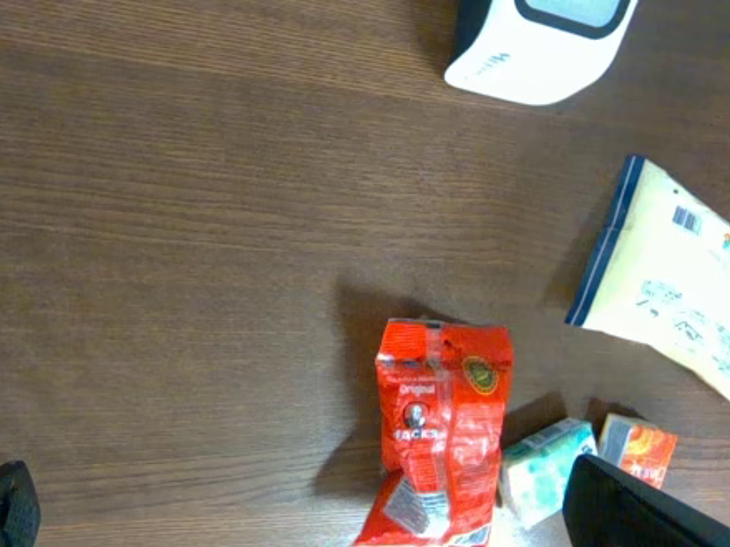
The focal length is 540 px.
For the fingers to line up with the packet at <445, 363>, the hand should shift 0.089 metres right.
